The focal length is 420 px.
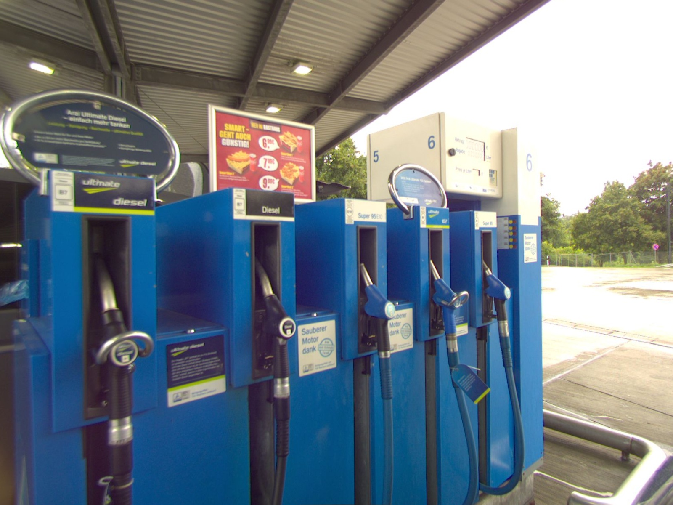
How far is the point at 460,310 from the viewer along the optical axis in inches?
408

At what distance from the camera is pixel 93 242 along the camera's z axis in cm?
146

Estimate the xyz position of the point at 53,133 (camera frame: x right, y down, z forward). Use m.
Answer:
(-9.10, -3.68, 13.65)

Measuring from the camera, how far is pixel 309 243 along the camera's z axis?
1.56 m

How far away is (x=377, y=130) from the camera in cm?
220

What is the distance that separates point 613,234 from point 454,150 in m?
57.6

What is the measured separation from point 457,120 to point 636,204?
2280 inches

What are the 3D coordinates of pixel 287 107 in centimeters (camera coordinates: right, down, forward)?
(-18, -53, 158)

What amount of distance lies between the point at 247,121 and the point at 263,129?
0.21 m

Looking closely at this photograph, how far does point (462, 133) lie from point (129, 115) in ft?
4.91

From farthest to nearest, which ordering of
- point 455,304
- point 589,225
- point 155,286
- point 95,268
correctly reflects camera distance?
point 589,225
point 455,304
point 155,286
point 95,268

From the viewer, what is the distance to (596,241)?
50854mm

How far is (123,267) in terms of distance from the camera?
138cm

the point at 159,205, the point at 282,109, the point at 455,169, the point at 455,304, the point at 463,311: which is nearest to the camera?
the point at 159,205

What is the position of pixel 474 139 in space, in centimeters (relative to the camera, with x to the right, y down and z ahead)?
(68, -53, 203)

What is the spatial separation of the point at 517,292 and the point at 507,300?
270 centimetres

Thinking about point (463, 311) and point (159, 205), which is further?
point (463, 311)

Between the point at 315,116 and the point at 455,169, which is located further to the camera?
the point at 455,169

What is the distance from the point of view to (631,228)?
47.0 metres

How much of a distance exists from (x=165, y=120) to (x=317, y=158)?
74 centimetres

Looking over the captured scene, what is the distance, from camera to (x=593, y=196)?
50.1m

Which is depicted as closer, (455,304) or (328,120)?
(328,120)

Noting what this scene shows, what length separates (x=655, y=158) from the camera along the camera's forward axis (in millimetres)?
51537
